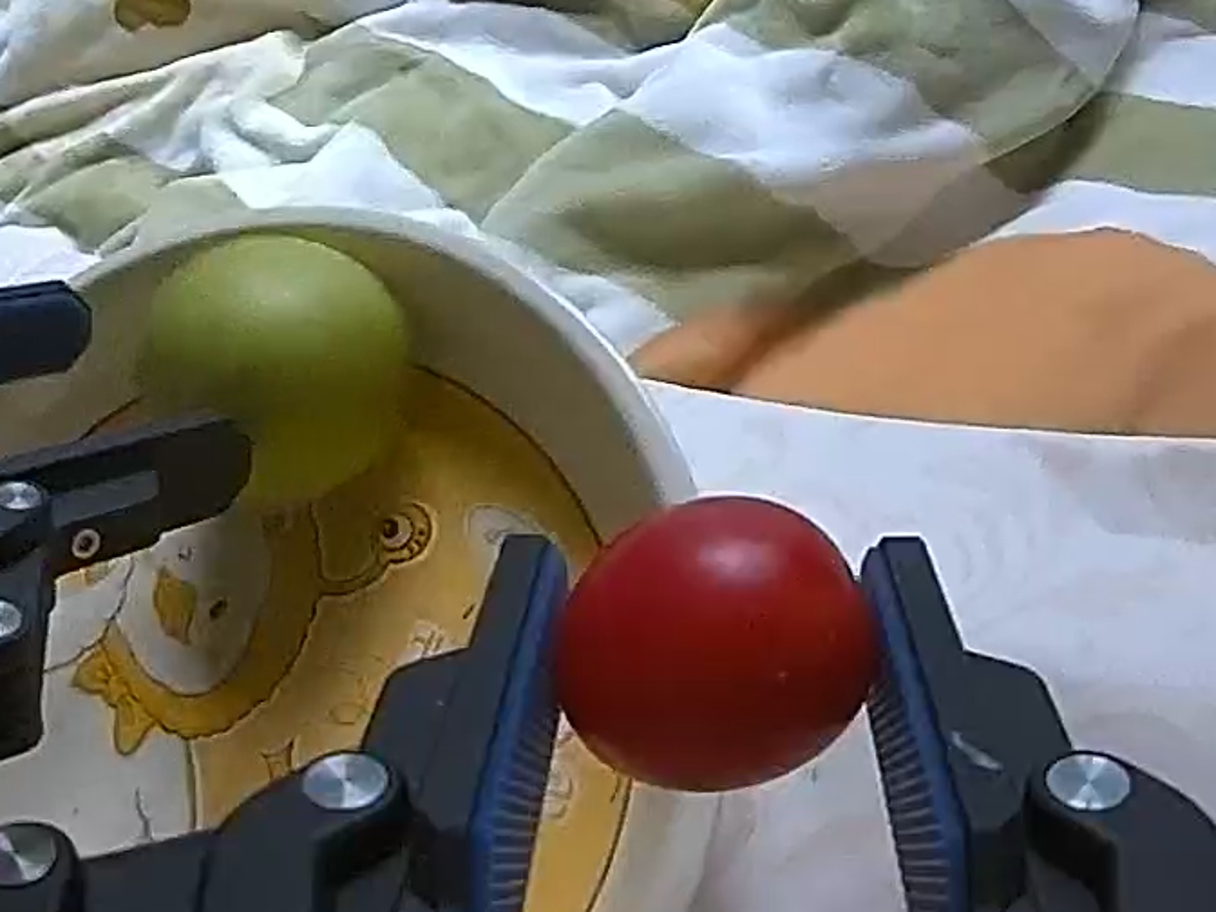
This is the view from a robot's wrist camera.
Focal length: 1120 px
Between the tomato near (717, 652) and the bowl near (214, 659), what's closest to the camera?
1: the tomato
2: the bowl
-> 1
check: width of the tomato near (717, 652) < 2 centimeters?
1: No
2: Yes
-> 1
Measure the straight-line distance from the bowl near (214, 659) to the tomato near (717, 652).
1: 9.8 centimeters
2: 21.2 centimeters
3: 31.2 centimeters
4: 14.4 centimeters
-> 4
